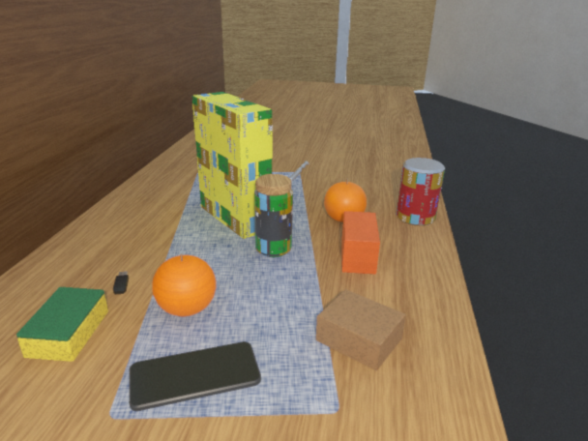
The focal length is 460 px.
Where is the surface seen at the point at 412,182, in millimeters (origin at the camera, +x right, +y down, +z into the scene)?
(212, -68, 830)

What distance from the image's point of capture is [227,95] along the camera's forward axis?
2.702 ft

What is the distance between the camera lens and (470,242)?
81.46 inches

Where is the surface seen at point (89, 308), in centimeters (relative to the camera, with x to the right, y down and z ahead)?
(-25.2, 10.9, 57.1)

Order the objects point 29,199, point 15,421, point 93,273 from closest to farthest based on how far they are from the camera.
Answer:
point 15,421, point 93,273, point 29,199

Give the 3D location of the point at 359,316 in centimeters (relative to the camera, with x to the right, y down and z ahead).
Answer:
(7.9, 11.6, 56.1)

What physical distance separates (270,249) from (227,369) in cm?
25.3

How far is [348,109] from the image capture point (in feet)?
5.416

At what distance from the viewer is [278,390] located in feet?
1.668

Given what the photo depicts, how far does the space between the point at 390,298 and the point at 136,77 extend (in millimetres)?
1076

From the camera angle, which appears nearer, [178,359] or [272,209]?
[178,359]

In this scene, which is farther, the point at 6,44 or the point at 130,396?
the point at 6,44

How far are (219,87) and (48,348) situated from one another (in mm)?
1750

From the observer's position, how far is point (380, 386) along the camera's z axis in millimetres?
518

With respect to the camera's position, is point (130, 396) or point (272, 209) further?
point (272, 209)

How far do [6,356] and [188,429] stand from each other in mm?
254

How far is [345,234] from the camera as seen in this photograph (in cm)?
70.9

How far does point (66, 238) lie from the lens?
798 millimetres

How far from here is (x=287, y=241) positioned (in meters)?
0.746

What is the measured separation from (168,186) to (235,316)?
1.578 ft

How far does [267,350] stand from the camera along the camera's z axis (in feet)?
1.847

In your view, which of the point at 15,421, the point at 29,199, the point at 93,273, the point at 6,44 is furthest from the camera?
the point at 29,199

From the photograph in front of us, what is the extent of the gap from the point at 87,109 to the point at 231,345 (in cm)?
85.3
